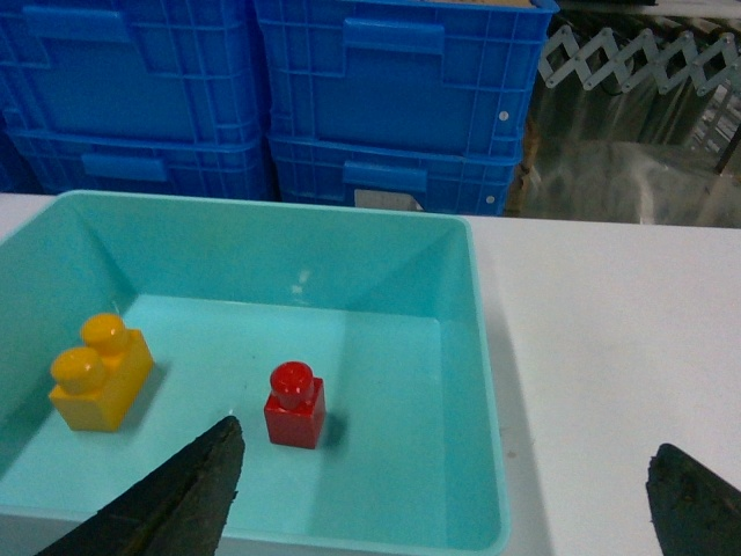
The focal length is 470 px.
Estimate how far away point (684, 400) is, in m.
0.367
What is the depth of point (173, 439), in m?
0.311
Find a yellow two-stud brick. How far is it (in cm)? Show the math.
Pixel: (101, 375)
Endpoints: (69, 425), (124, 326)
Span in pixels = sqrt((124 - 69)**2 + (425 - 326)**2) = 113 px
Real span ~ 7.1 cm
Depth = focal length * real span / span in pixels = 470 * 7.1 / 113 = 29.5 cm
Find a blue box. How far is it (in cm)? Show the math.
Pixel: (395, 74)
Endpoints: (270, 78), (534, 78)
Span in pixels = 534 - 270 = 264 px
Real span ~ 29.4 cm
Depth = focal length * real span / span in pixels = 470 * 29.4 / 264 = 52.3 cm
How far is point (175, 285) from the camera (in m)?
0.407
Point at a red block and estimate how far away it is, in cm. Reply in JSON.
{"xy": [294, 405], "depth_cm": 28.4}
